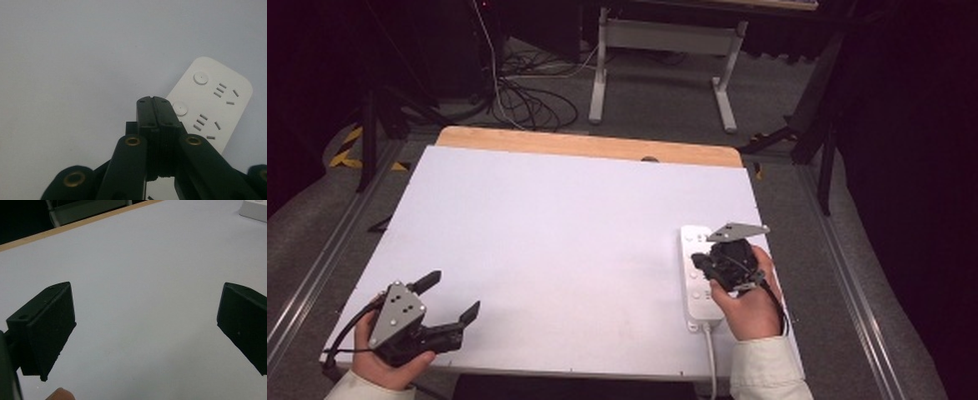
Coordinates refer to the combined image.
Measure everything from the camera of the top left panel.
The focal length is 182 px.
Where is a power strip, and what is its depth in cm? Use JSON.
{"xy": [215, 101], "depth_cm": 17.1}
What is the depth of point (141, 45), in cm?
23.6
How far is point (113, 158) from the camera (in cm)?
6.1
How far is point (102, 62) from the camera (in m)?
0.22
